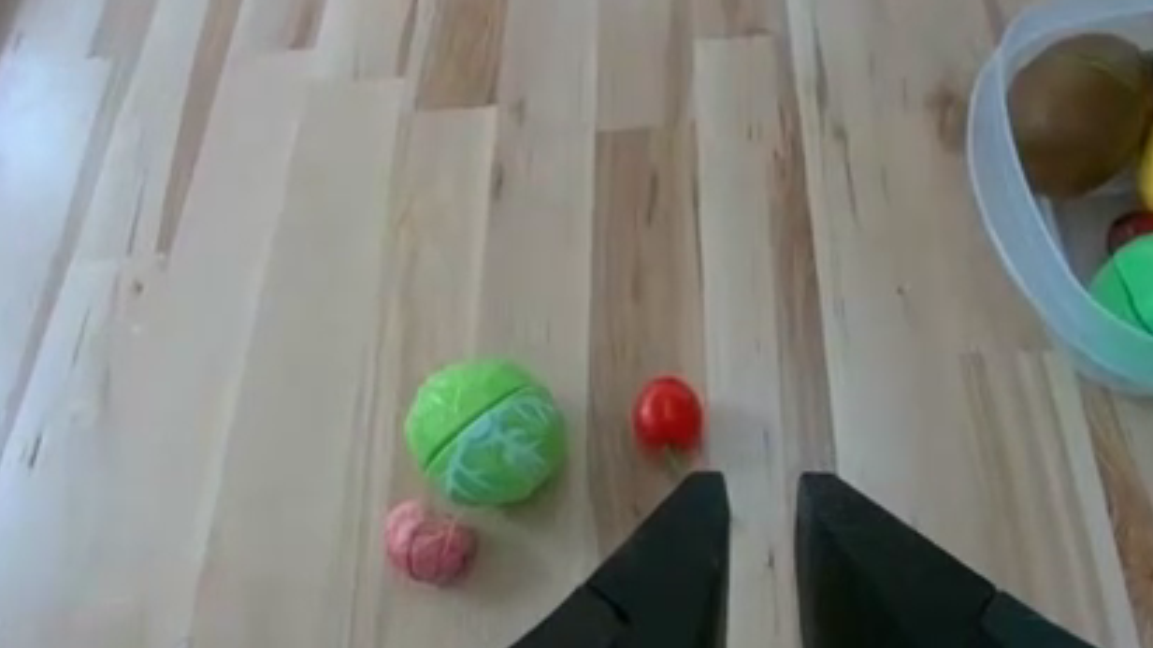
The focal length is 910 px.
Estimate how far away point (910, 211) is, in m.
0.349
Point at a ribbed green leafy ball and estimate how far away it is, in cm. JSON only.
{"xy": [481, 433], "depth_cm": 27.9}
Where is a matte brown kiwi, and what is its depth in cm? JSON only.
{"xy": [1081, 102], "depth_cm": 31.4}
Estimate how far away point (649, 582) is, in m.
0.075
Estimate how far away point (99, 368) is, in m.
0.342
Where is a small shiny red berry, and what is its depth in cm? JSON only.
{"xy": [666, 413], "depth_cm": 30.1}
